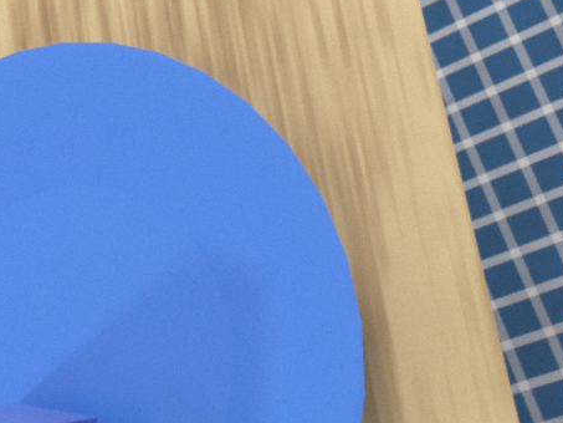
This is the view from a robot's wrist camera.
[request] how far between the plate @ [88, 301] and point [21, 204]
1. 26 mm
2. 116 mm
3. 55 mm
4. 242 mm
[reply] 3
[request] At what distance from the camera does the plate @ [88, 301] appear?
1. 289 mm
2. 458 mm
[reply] 1
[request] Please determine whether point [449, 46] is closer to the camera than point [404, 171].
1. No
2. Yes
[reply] 1
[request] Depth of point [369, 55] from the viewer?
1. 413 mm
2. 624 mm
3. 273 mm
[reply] 3
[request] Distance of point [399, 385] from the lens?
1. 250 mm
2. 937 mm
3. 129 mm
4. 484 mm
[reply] 1
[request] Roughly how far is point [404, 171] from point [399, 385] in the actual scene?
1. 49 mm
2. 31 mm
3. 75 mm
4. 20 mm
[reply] 3
